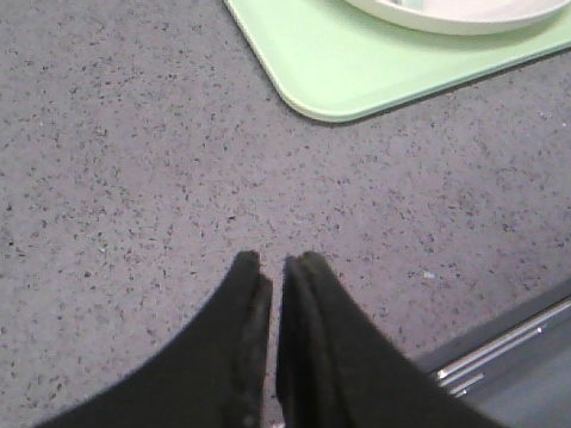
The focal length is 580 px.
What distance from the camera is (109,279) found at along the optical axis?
276mm

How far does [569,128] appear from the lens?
345 millimetres

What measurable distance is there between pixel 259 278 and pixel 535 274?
0.227 meters

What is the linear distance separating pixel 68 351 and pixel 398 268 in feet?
0.508

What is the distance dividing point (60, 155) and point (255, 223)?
110mm

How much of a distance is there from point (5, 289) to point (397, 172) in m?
0.202

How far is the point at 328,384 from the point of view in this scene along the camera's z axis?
0.078m

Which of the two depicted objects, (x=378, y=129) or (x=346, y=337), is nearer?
(x=346, y=337)

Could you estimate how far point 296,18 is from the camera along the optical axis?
370mm

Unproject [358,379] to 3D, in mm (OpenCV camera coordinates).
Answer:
(9, 20, 75)

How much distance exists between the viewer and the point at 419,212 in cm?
30.7

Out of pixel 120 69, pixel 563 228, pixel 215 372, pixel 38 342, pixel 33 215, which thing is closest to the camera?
pixel 215 372

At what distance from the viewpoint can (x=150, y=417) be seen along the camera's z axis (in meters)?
0.064

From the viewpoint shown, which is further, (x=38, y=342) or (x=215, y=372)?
(x=38, y=342)

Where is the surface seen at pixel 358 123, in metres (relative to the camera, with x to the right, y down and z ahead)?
(0.042, -0.052, 0.334)

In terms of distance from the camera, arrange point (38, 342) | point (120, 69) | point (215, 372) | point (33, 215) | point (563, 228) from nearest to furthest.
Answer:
point (215, 372)
point (38, 342)
point (33, 215)
point (563, 228)
point (120, 69)

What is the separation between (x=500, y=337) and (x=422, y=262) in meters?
0.048

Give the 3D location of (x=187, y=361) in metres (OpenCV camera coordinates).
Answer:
(-0.013, 0.019, 0.078)

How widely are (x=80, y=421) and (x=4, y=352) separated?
0.719 feet

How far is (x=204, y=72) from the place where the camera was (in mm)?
344

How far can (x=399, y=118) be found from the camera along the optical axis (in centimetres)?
33.9

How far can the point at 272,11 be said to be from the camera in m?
0.372

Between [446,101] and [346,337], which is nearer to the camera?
[346,337]
